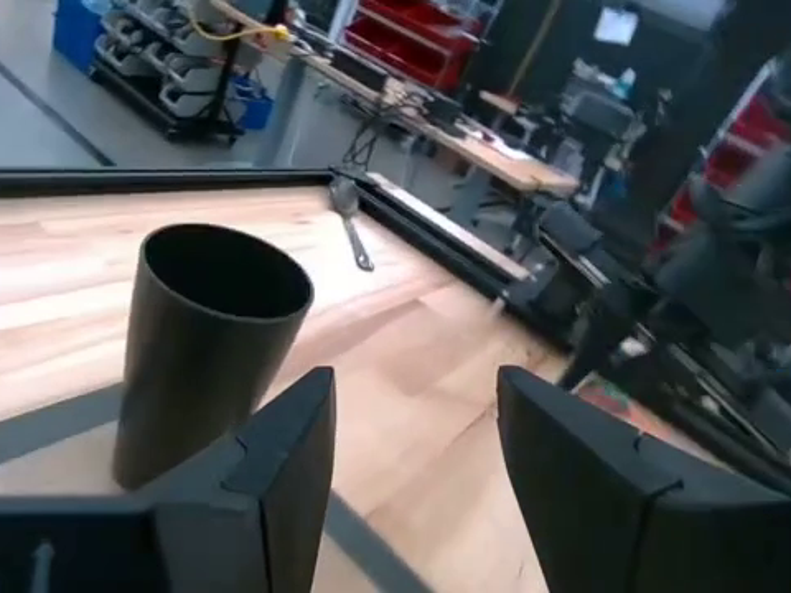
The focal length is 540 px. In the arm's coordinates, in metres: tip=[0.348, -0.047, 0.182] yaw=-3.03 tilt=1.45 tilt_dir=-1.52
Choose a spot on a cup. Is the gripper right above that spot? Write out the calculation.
Cup: pixel (211, 353)
Going straight down, the gripper lands: below the image
Gap right in the image: about -0.044 m
Gap up in the image: about 0.095 m
Image right, in the arm's axes = (cos(yaw), sin(yaw)) = (cos(-3.03), sin(-3.03)) = (-0.994, -0.111)
Image up, in the arm's axes = (-sin(yaw), cos(yaw)) = (0.111, -0.994)
Move = gap right * image right + gap up * image up = -0.044 * (-0.994, -0.111) + 0.095 * (0.111, -0.994) = (0.054, -0.090) m
New position = tip + move = (0.348, -0.047) + (0.054, -0.090) = (0.402, -0.137) m
Distance to move = sqrt(0.054^2 + (-0.090)^2) = 0.105 m
Lined up (within 0.02 m)? 0.105 >= 0.02, so no
